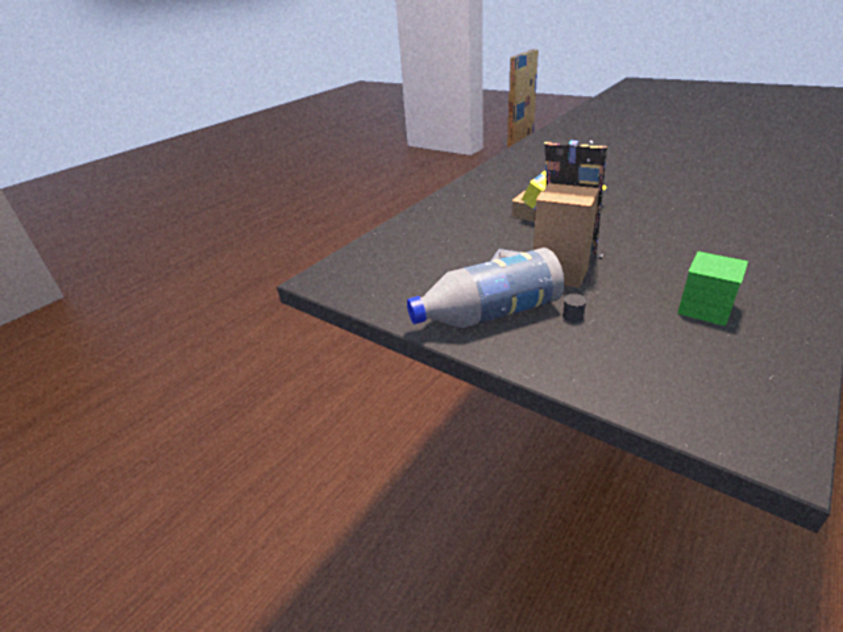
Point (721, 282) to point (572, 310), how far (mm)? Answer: 157 mm.
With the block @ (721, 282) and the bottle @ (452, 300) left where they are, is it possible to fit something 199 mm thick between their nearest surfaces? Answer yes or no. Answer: No.
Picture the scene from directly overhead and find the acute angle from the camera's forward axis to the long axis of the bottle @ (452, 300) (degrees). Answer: 73°.
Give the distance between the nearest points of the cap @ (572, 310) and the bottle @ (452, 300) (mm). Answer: 5 mm.
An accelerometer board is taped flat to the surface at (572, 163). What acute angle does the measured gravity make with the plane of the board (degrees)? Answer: 19°.
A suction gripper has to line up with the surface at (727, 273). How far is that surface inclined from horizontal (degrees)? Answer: 2°.
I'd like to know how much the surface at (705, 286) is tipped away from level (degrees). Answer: 90°.
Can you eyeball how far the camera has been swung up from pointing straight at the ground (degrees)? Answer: 55°.
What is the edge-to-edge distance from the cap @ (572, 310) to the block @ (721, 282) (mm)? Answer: 107 mm.
